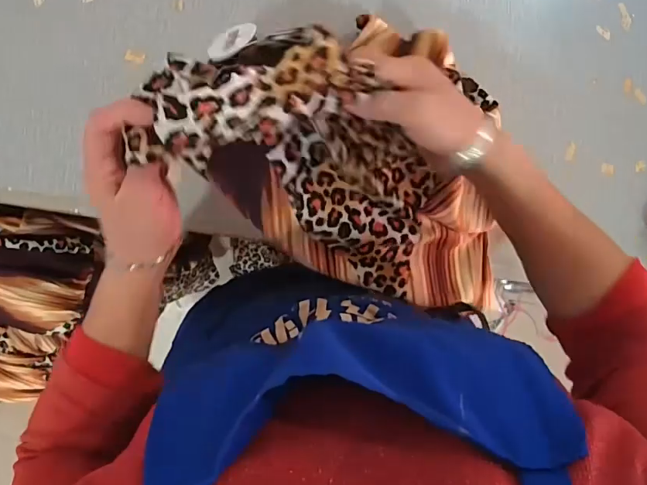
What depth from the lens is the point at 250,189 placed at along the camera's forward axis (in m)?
0.346

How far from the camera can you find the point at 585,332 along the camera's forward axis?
329mm

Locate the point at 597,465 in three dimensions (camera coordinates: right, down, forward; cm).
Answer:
(13.0, 10.1, 17.7)

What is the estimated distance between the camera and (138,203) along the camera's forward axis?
0.290m

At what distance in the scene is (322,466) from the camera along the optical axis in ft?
0.656

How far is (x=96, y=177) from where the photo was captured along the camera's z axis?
277 millimetres

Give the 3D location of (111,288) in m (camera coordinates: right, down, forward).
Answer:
(-0.146, 0.032, 0.307)

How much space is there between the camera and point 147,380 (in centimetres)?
32.4

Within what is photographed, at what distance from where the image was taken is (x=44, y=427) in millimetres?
300

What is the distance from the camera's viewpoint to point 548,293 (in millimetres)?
345

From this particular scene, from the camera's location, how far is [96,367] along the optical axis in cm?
31.1
